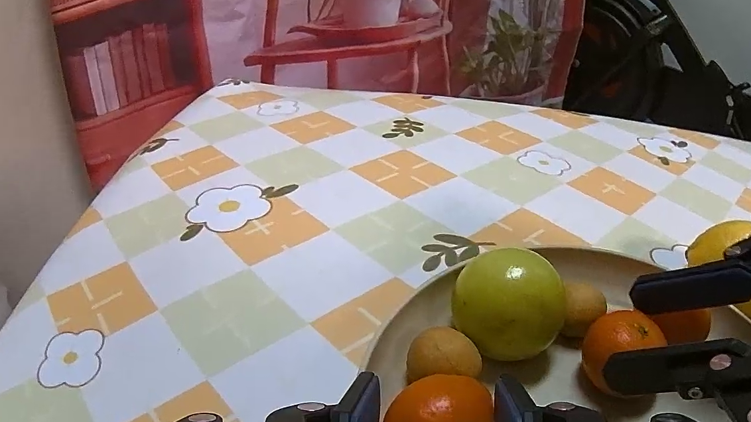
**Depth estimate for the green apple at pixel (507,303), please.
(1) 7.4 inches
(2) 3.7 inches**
(1) 7.4 inches

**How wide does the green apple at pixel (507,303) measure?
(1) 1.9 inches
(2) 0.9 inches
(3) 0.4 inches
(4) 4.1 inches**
(1) 1.9 inches

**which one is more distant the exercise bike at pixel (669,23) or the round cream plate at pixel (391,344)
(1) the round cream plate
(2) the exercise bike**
(2) the exercise bike

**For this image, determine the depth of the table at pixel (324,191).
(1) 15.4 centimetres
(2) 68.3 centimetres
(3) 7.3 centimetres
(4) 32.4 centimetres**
(4) 32.4 centimetres

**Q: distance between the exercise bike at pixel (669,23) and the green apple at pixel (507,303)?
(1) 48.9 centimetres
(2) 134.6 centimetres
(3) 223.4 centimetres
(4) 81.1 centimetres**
(2) 134.6 centimetres

